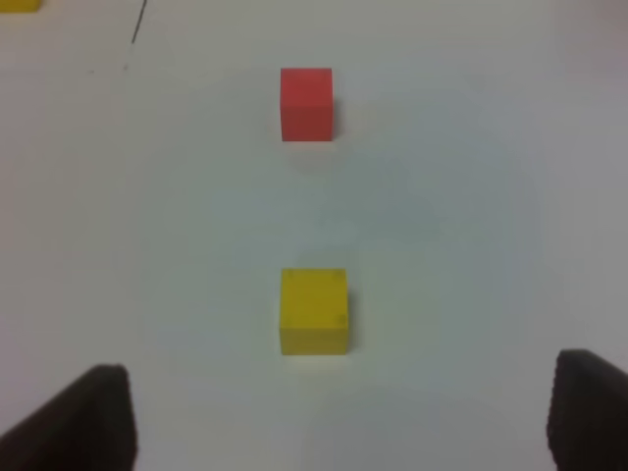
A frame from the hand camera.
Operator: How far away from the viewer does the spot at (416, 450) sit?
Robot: That's 33.8 centimeters.
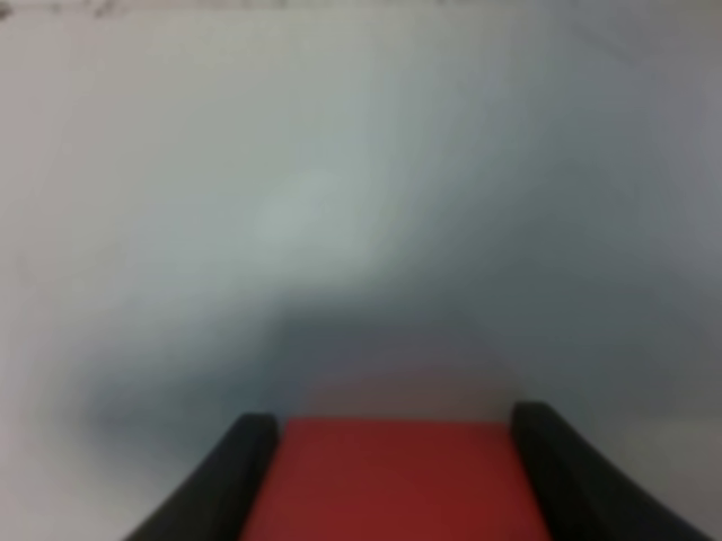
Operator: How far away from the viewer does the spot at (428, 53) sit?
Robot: That's 10.8 centimeters.
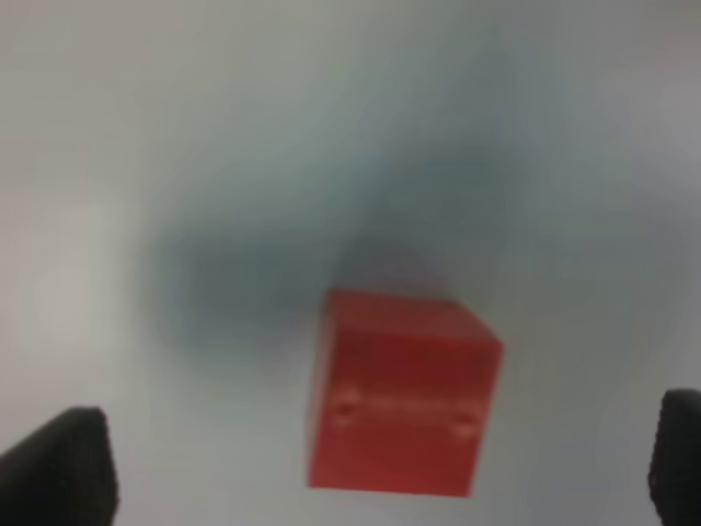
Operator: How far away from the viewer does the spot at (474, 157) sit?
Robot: That's 18.8 centimeters.
